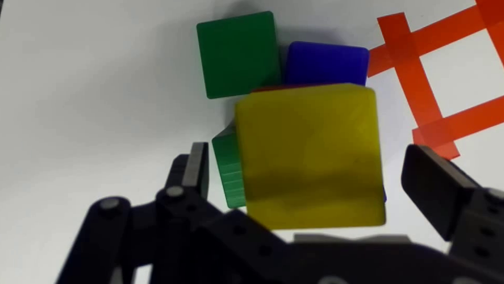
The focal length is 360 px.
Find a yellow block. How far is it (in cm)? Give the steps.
Position in the image: (308, 132)
Edges: (241, 164), (379, 152)
Apparent size = √((379 − 241)² + (164 − 152)²) = 139 px
Real size ≈ 4.9 cm
Depth = focal length × real size ÷ apparent size = 360 × 4.9 ÷ 139 = 12.7 cm
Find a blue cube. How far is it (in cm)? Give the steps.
Position in the image: (320, 63)
Edges: (286, 62), (368, 64)
Apparent size = √((368 − 286)² + (64 − 62)²) = 82 px
Real size ≈ 4.9 cm
Depth = focal length × real size ÷ apparent size = 360 × 4.9 ÷ 82 = 21.5 cm
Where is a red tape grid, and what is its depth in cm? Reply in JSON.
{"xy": [501, 5], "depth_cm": 24.5}
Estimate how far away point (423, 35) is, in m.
0.26
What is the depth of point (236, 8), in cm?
27.4
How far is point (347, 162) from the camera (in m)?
0.13
